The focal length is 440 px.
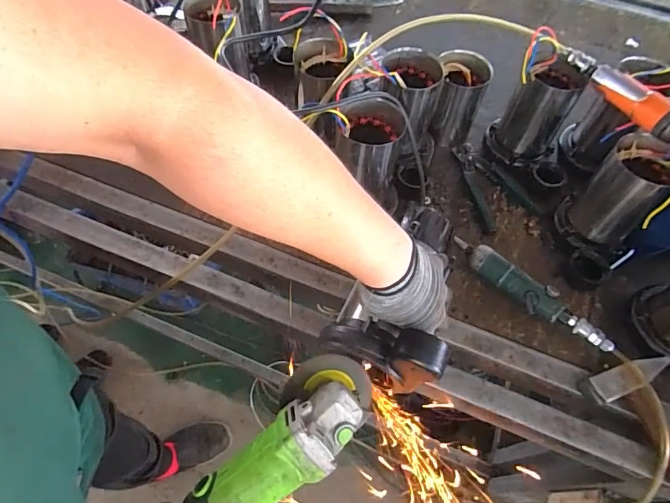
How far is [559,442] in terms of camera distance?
21.89 inches

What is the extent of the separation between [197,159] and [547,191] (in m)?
0.631

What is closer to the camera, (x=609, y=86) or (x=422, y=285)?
(x=422, y=285)

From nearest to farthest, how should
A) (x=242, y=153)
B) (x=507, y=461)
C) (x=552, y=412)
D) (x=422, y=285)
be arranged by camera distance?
(x=242, y=153) < (x=422, y=285) < (x=552, y=412) < (x=507, y=461)

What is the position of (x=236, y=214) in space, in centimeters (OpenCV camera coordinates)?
(-6.7, -2.5, 29.9)

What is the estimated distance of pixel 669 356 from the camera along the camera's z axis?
1.870ft

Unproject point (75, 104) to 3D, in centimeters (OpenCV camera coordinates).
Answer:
(-12.3, -6.9, 20.8)

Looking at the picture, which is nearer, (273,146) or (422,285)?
(273,146)

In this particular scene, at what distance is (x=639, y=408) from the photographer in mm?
548

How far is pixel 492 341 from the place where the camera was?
605mm

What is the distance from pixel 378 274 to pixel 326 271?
0.260 meters

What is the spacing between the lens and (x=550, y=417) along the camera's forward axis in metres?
0.553

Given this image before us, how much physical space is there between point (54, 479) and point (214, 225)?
0.418 m

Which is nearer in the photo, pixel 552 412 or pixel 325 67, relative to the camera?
pixel 552 412

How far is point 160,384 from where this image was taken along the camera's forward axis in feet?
4.315

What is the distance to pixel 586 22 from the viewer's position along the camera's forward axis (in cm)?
96.7

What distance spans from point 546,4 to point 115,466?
4.811 ft

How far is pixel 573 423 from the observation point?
0.555 m

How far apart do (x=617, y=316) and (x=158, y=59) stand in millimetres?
690

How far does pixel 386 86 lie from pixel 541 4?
661 millimetres

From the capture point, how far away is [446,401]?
59.9 centimetres

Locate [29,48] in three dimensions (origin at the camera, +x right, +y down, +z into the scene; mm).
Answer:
(-129, -86, 186)

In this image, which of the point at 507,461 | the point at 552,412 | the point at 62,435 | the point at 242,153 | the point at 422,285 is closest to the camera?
the point at 242,153
